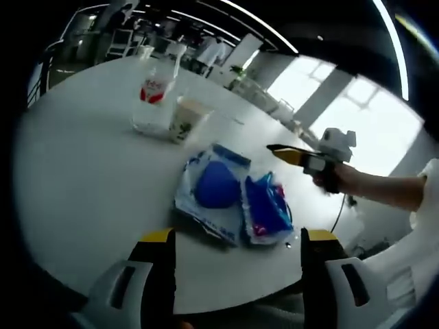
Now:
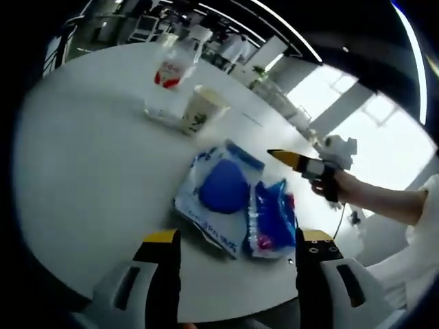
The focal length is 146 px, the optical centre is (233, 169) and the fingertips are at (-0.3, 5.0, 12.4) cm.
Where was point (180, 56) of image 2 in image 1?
[160, 72]
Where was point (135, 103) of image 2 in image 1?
[123, 120]
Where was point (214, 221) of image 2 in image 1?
[211, 215]
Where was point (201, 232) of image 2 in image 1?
[202, 226]
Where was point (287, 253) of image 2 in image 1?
[282, 237]
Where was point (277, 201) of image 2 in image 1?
[266, 192]
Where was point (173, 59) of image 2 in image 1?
[154, 75]
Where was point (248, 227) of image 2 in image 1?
[243, 218]
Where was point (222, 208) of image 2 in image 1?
[217, 204]
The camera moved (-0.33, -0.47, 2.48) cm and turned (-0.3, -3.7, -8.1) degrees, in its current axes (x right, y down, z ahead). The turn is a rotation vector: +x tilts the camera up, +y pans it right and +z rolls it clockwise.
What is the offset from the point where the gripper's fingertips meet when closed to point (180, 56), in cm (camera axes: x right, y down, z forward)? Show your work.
In image 1: (160, 72)
Lens distortion: too large to triangulate
Depth by eye ≈ 15.2 cm
Right of the camera ≈ -7.7 cm
Down from the camera ≈ -16.2 cm
From the fingertips = (right, down, depth) - fingertips = (-7.7, -16.2, 15.2) - (-0.3, 5.0, 12.4) = (-7.4, -21.2, 2.8) cm
If I closed now, would that point be between the fingertips? no
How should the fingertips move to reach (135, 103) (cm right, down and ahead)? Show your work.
In image 1: (123, 120)
Lens distortion: too large to triangulate
Depth by eye ≈ 21.0 cm
Right of the camera ≈ -18.7 cm
Down from the camera ≈ -12.5 cm
From the fingertips = (right, down, depth) - fingertips = (-18.7, -12.5, 21.0) - (-0.3, 5.0, 12.4) = (-18.4, -17.5, 8.6) cm
If I closed now, would that point be between the fingertips? no
